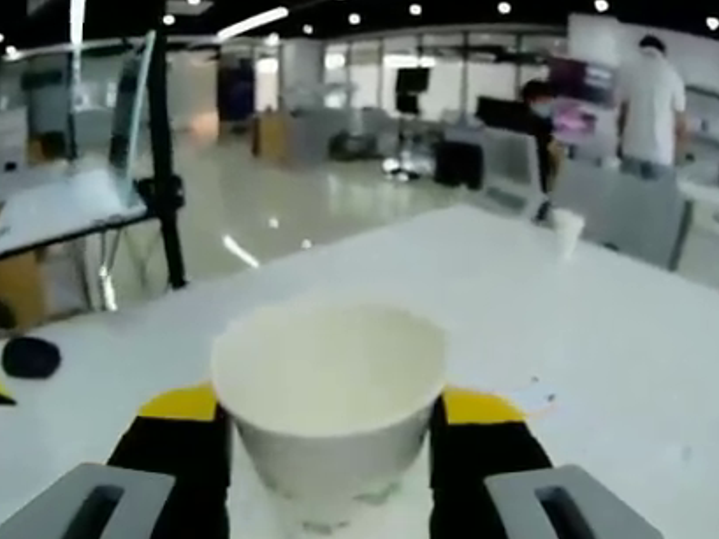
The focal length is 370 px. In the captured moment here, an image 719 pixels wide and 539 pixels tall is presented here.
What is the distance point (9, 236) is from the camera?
346 millimetres

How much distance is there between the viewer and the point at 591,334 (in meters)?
0.488

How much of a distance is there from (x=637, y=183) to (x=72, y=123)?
6697 mm

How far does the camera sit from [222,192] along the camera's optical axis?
3990 mm

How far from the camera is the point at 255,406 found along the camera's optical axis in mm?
86

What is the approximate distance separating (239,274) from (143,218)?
0.204 meters

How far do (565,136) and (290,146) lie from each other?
3.766 meters

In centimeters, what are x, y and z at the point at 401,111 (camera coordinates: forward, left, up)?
(443.1, -57.0, 200.1)

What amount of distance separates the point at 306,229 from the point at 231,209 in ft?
3.091

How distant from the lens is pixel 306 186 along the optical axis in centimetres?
430.9

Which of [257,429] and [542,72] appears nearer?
[257,429]

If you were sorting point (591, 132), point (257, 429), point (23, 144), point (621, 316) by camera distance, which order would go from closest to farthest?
1. point (257, 429)
2. point (621, 316)
3. point (591, 132)
4. point (23, 144)

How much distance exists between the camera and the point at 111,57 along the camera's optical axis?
13.839ft

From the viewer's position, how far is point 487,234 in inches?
34.00

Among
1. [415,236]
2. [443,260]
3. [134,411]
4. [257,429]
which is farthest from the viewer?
[415,236]

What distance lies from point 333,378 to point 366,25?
6.362 metres

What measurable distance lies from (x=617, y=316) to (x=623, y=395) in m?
0.213

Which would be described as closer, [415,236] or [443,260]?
[443,260]

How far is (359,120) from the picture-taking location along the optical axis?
544.3cm

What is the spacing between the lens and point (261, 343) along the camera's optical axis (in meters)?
0.107

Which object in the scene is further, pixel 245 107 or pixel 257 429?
pixel 245 107

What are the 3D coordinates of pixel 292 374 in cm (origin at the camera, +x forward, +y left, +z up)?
(10.2, 1.8, -3.0)

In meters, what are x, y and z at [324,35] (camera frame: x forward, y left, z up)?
(5.448, 0.537, 3.985)
